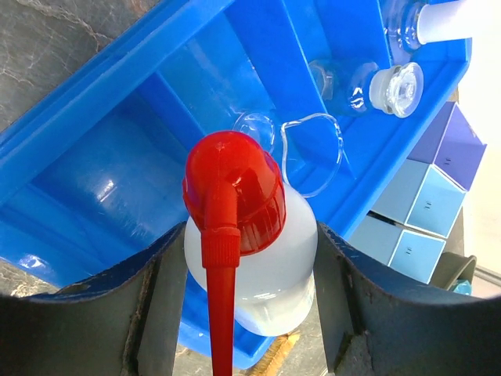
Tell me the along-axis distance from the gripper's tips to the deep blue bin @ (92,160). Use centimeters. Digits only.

5.2

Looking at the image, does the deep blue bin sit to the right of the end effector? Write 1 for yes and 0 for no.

0

